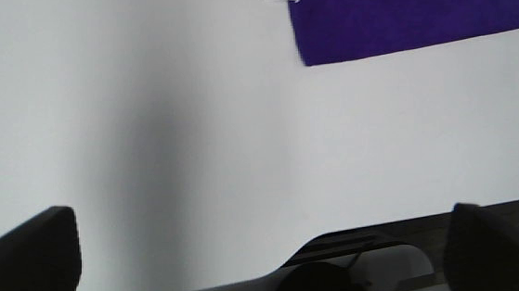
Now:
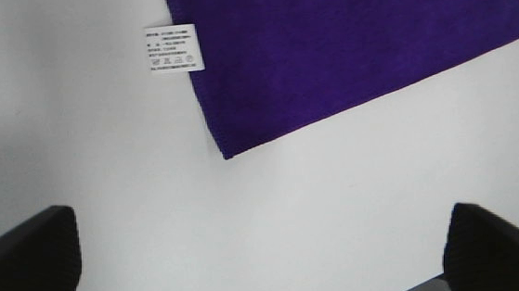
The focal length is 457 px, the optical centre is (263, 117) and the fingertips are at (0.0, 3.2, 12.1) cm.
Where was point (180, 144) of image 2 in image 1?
[276, 51]
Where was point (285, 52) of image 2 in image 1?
out of view
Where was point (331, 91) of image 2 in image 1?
[391, 34]
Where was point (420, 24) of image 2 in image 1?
out of view
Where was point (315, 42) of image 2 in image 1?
out of view
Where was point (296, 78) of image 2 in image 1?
[365, 19]
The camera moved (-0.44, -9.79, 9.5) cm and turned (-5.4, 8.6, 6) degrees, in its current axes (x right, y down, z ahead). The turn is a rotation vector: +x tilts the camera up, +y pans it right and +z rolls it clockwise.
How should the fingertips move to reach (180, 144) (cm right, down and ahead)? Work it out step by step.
In image 1: (276, 51)
Lens distortion: small
Corrected for the turn = (276, 51) rotated by (5.4, -8.6, -6) degrees = (197, 8)
Shift in y = 8 - 144 = -136 px
Pixels from centre = 8 - 117 = -109 px
Depth = (focal length · move down - pixels from centre · move ahead) / shift = (457 · (-9.79) - (-109) · 9.5) / (-136) = (-4474.03 - (-1035.5)) / (-136) = -3438.53 / (-136) = 25.3 cm
Right of the camera = (x - centre x) · depth / focal length = (180 - 263) · 25.3 / 457 = -4.6 cm
Down from the camera = (y - centre y) · depth / focal length = (144 - 117) · 25.3 / 457 = 1.5 cm
Offset = (right, down, depth) - fingertips = (-4.6, 1.5, 25.3) - (0.0, 3.2, 12.1) = (-4.6, -1.7, 13.2) cm
Would the fingertips close on that exact spot? no
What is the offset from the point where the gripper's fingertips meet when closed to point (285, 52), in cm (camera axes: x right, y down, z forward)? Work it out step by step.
In image 1: out of view, so can't triangulate
Depth ≈ 27.6 cm
Right of the camera = (x - centre x) · depth / focal length = (285 - 263) · 27.6 / 457 = 1.3 cm
Down from the camera = (y - centre y) · depth / focal length = (52 - 117) · 27.6 / 457 = -3.9 cm
Offset = (right, down, depth) - fingertips = (1.3, -3.9, 27.6) - (0.0, 3.2, 12.1) = (1.3, -7.1, 15.5) cm
Would the fingertips close on that exact spot? no
